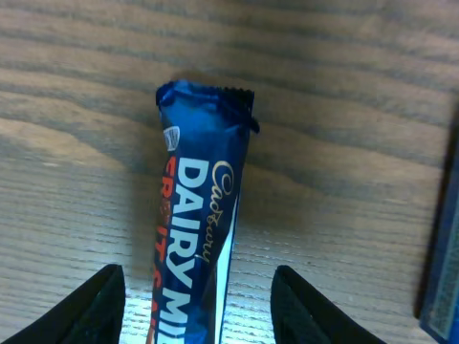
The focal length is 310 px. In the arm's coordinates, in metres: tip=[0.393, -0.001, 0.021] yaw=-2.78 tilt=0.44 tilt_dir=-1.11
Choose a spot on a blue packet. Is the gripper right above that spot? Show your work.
Blue packet: at (208, 122)
Spot straight below the gripper: (192, 282)
Offset right in the image: about 0.004 m
Offset up in the image: about 0.049 m
Image right, in the arm's axes = (cos(yaw), sin(yaw)) = (cos(-2.78), sin(-2.78)) = (-0.935, -0.354)
Image up, in the arm's axes = (-sin(yaw), cos(yaw)) = (0.354, -0.935)
Move = offset right * image right + offset up * image up = 0.004 * (-0.935, -0.354) + 0.049 * (0.354, -0.935) = (0.014, -0.047) m
New position = tip + move = (0.393, -0.001) + (0.014, -0.047) = (0.407, -0.048) m
Length of the move = sqrt(0.014^2 + (-0.047)^2) = 0.049 m
Lined up (within 0.02 m)? 0.049 >= 0.02, so no
